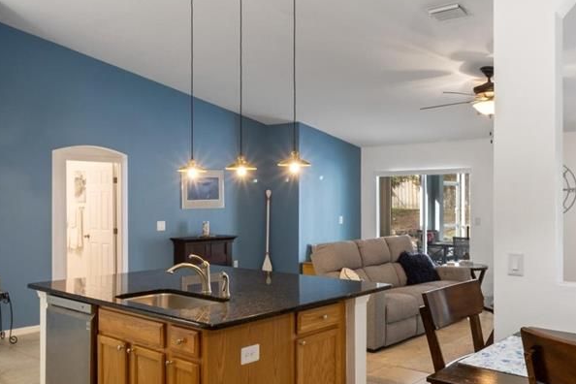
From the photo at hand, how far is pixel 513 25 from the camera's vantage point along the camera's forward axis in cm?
257

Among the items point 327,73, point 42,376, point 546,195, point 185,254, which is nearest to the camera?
point 546,195

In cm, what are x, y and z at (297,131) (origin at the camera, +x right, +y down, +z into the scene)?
(17, -94, 825)

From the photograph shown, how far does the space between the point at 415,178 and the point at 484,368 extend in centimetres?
738

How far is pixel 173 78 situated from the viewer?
7263 millimetres

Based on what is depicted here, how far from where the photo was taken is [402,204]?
9.02 m

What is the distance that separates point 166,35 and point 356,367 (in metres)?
4.24

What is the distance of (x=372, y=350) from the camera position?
16.6 feet

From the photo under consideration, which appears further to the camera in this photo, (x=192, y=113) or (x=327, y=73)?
(x=192, y=113)

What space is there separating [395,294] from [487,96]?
2212mm

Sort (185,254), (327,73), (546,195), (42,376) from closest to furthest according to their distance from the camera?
(546,195), (42,376), (327,73), (185,254)

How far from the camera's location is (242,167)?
13.7 feet

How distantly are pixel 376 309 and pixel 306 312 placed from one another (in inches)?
84.5

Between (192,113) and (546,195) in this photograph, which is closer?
(546,195)

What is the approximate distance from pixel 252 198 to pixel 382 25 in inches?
178

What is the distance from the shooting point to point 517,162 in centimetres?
252

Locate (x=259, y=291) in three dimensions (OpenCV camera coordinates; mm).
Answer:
(-170, 636, 3358)

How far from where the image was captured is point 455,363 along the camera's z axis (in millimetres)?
1747

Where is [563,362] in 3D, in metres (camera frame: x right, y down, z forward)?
(0.68, 0.42, 1.18)

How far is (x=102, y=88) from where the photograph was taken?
22.9 ft

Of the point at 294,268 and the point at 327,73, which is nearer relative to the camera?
the point at 327,73

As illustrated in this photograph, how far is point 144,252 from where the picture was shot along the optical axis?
727 cm

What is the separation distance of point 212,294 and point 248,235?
5.33 m
